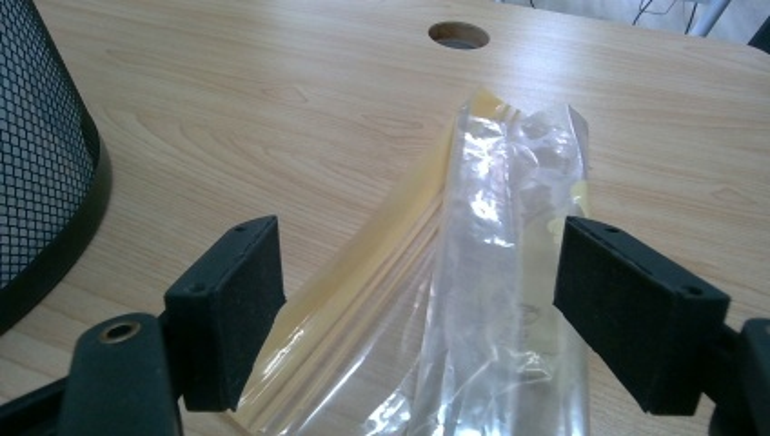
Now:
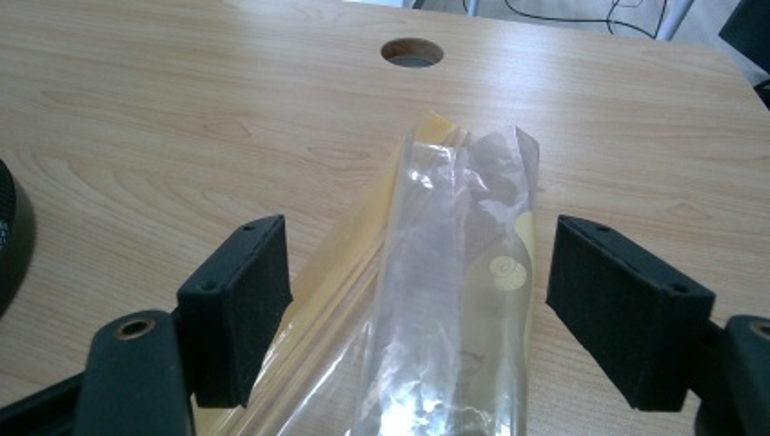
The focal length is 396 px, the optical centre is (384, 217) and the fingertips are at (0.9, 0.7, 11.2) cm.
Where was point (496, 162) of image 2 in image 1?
[548, 138]
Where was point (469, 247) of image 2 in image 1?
[523, 213]
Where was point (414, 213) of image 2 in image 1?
[469, 180]
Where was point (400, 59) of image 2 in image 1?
[444, 42]
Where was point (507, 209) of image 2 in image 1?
[560, 182]
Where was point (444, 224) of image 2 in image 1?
[497, 191]
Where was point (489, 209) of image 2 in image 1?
[541, 181]
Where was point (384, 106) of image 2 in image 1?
[434, 82]
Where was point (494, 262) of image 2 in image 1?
[552, 223]
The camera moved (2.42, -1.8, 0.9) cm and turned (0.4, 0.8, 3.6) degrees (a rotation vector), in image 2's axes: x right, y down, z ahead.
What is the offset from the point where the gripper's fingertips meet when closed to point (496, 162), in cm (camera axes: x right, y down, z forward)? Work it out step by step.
In image 1: (548, 138)
Lens distortion: small
With the camera's turn undone = (548, 138) rotated by (-0.4, -0.8, -3.6) degrees = (536, 131)
Shift in x = 536 - 496 = 40 px
Pixels from centre = 536 - 384 = 152 px
Depth = (focal length * move right - pixels from centre * move ahead) / shift = (396 * 2.42 - 152 * 0.9) / 40 = (958.32 - 136.8) / 40 = 821.52 / 40 = 20.5 cm
Right of the camera = (x - centre x) * depth / focal length = (496 - 384) * 20.5 / 396 = 5.8 cm
Down from the camera = (y - centre y) * depth / focal length = (162 - 217) * 20.5 / 396 = -2.8 cm
From the fingertips = (right, down, depth) - fingertips = (5.8, -2.8, 20.5) - (0.9, 0.7, 11.2) = (4.9, -3.5, 9.3) cm
Between the fingers? no
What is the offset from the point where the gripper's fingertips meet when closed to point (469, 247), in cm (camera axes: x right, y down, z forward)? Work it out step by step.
In image 1: (523, 213)
Lens distortion: small
With the camera's turn undone = (523, 213) rotated by (-0.4, -0.8, -3.6) degrees = (516, 207)
Shift in x = 516 - 469 = 47 px
Pixels from centre = 516 - 384 = 132 px
Depth = (focal length * move right - pixels from centre * move ahead) / shift = (396 * 2.42 - 132 * 0.9) / 47 = (958.32 - 118.8) / 47 = 839.52 / 47 = 17.9 cm
Right of the camera = (x - centre x) * depth / focal length = (469 - 384) * 17.9 / 396 = 3.8 cm
Down from the camera = (y - centre y) * depth / focal length = (247 - 217) * 17.9 / 396 = 1.4 cm
From the fingertips = (right, down, depth) - fingertips = (3.8, 1.4, 17.9) - (0.9, 0.7, 11.2) = (2.9, 0.7, 6.7) cm
Between the fingers? no
